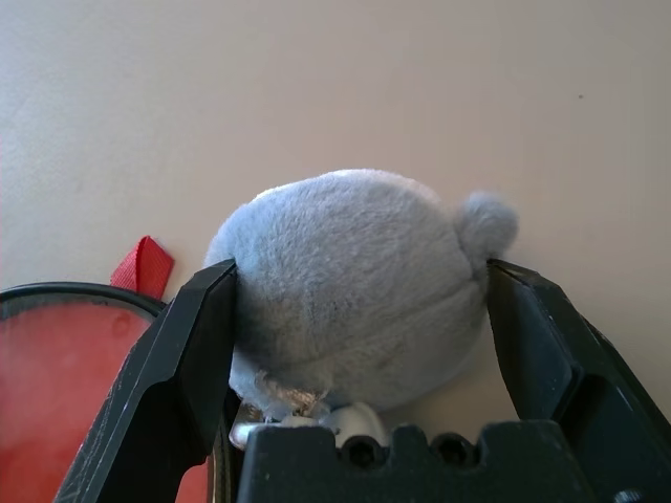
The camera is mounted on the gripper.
From the camera, how far is the plush toy at pixel (346,283)? A rough figure will do. Answer in a sentence. In camera coordinates, the plush toy at pixel (346,283) has a depth of 116 mm.
what depth is the spot at pixel (284,442) at
A rough figure will do. Answer in a sentence. The scene depth at the spot at pixel (284,442) is 61 mm.
Distance from camera: which is greater, the spot at pixel (458,271) or the spot at pixel (624,131)? Answer in a sentence. Comparing the spot at pixel (624,131) and the spot at pixel (458,271), the more distant object is the spot at pixel (624,131).
From where the camera is, is the spot at pixel (311,218) the more distant one compared to the spot at pixel (559,201)? True or false? False.
Check if the spot at pixel (635,190) is closer to camera than the spot at pixel (605,473). True or false? False.
